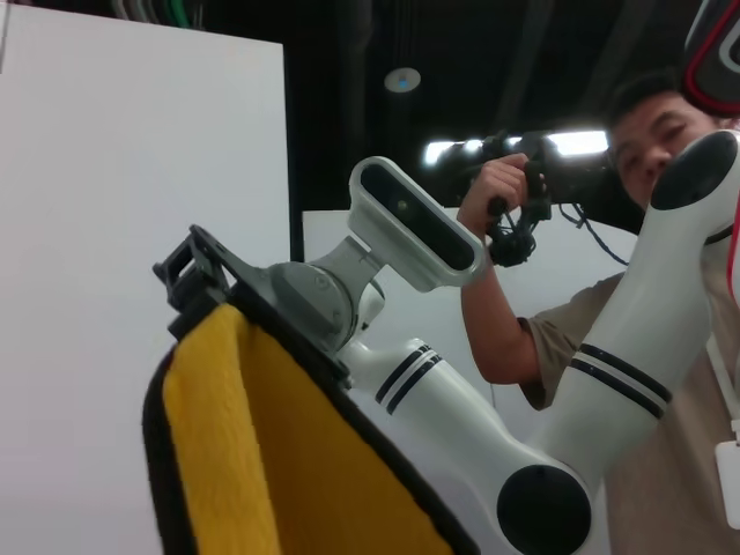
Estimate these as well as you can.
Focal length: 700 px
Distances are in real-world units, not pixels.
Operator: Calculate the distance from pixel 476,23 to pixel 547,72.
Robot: Roughly 0.60 m.
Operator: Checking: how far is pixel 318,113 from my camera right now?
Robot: Roughly 4.24 m.
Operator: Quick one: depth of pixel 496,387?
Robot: Roughly 1.48 m.
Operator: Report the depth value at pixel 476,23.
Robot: Roughly 3.65 m.
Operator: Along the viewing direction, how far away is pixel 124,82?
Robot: Roughly 1.01 m.
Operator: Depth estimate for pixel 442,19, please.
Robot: Roughly 3.64 m.
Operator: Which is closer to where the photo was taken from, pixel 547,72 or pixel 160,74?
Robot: Pixel 160,74.
